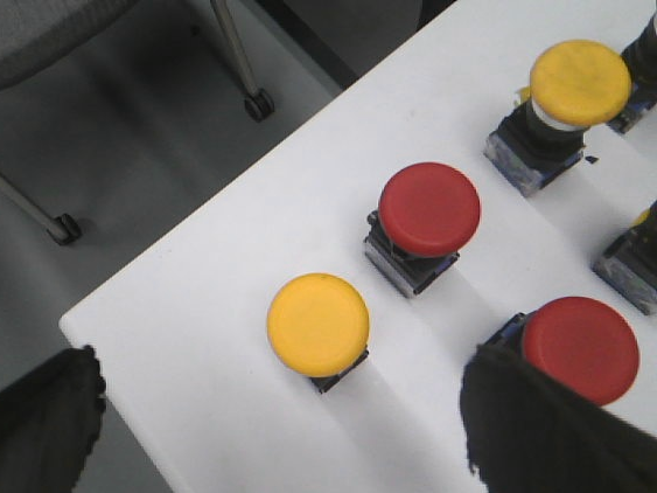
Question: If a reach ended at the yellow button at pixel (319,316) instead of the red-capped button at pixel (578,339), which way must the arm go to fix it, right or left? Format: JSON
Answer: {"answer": "right"}

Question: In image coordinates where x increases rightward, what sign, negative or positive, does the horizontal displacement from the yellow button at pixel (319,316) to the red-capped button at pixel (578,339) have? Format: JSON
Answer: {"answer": "positive"}

